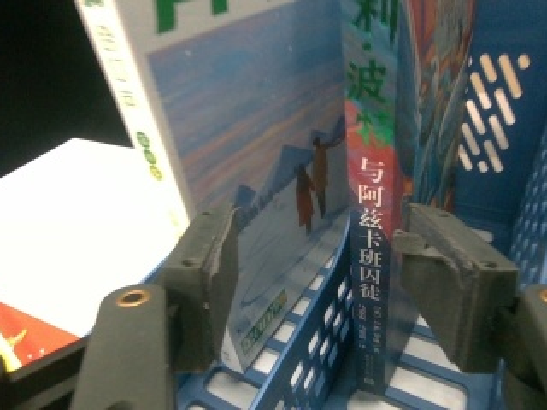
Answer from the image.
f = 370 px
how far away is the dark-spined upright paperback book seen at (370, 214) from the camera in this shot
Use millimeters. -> 132
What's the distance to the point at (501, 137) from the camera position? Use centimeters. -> 25.5
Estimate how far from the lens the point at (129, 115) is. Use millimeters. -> 135
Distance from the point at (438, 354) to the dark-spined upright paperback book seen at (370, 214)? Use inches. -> 5.5
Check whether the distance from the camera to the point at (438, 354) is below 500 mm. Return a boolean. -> True
